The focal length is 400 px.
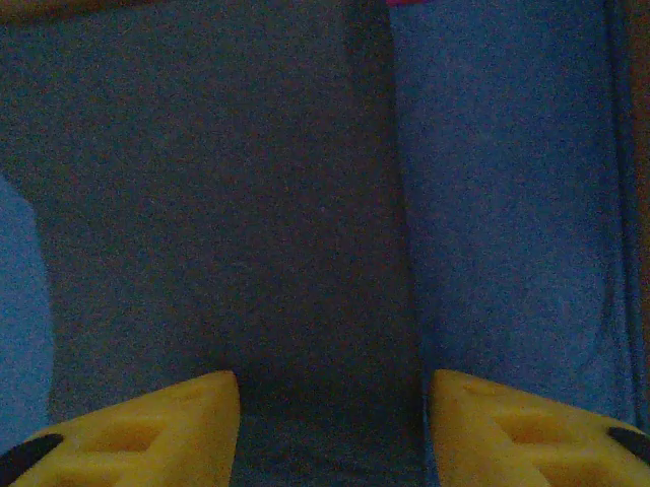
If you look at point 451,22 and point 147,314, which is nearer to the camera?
point 451,22

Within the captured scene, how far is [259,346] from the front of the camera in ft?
0.336

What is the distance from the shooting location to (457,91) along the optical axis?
8.5 centimetres

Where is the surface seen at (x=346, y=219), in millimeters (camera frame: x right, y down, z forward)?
(5, -5, 94)

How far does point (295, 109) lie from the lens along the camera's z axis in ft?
0.302

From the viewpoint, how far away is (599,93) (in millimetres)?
81

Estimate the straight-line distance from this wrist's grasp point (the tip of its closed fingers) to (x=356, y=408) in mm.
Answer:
12

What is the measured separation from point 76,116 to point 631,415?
0.150m

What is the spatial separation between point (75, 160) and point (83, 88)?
0.019 metres

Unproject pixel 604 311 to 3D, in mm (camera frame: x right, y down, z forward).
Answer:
(62, 15, 88)

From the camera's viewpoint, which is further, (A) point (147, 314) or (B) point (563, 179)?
(A) point (147, 314)

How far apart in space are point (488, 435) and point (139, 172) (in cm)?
9.6

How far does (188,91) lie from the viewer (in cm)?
9.4

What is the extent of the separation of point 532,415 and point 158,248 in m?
0.092

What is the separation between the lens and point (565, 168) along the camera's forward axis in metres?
0.085

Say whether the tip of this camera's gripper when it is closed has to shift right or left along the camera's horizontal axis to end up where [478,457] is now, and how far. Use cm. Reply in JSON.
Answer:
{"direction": "right", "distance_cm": 2.3}

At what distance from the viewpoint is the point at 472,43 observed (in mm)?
83

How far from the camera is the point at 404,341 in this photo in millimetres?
96

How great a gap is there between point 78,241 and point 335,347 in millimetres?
75

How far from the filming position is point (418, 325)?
0.096 meters

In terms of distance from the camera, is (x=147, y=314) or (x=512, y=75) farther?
(x=147, y=314)

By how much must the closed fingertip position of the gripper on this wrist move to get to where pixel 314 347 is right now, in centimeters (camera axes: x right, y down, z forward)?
(-0.4, -0.9, 0.6)

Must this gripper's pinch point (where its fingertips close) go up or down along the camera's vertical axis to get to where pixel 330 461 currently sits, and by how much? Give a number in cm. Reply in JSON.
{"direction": "down", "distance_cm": 2.3}

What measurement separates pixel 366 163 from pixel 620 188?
0.177 ft

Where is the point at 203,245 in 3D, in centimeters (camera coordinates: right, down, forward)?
(-3.1, 0.1, 10.2)
